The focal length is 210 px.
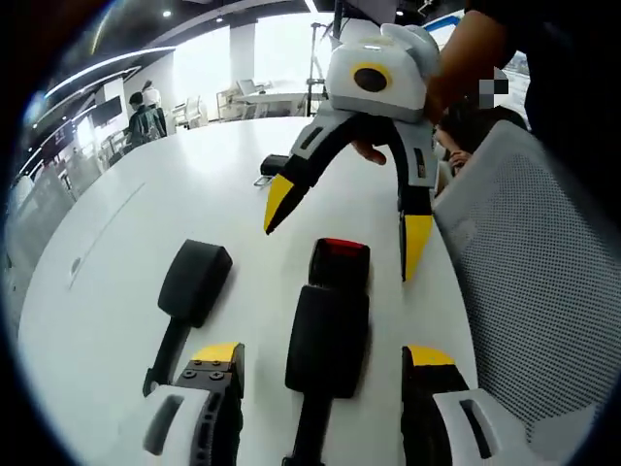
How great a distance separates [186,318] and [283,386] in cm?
9.2

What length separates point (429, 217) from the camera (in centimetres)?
13.5

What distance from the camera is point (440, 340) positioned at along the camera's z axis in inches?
5.67

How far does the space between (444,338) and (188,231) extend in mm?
304

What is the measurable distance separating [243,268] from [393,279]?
146 mm

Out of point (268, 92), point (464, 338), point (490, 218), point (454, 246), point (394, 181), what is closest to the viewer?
point (464, 338)

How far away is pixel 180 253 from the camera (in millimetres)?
159

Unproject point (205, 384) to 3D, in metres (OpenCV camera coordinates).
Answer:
(-0.042, 0.051, 0.054)

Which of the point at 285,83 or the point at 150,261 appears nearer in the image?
the point at 150,261

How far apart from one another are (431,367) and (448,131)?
114.4cm

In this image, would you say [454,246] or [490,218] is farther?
[454,246]

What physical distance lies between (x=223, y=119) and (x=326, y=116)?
438.5 cm

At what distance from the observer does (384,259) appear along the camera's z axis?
0.664ft

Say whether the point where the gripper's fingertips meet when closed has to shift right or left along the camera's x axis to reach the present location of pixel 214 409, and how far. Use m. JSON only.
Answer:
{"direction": "left", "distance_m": 0.038}

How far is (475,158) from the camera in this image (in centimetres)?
19.4

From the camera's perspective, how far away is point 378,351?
141 millimetres

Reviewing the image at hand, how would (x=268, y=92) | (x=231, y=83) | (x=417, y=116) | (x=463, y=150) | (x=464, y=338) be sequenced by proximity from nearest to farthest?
(x=417, y=116), (x=464, y=338), (x=463, y=150), (x=268, y=92), (x=231, y=83)

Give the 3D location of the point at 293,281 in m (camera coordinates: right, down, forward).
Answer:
(-0.024, 0.031, 0.183)

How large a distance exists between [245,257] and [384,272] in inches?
5.50

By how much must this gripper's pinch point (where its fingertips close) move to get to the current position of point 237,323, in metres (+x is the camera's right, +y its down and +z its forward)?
(-0.072, 0.005, 0.036)

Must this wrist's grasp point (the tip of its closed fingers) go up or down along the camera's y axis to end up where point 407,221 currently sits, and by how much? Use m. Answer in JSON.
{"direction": "up", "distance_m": 0.077}

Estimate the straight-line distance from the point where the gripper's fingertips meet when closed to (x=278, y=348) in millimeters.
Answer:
47

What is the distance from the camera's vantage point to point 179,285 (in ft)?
0.464

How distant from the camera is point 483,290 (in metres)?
0.168

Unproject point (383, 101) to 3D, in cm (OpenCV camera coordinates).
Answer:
(4.7, -10.6, 11.7)

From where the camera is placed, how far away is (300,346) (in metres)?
0.120

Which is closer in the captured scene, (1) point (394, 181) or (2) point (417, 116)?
(2) point (417, 116)
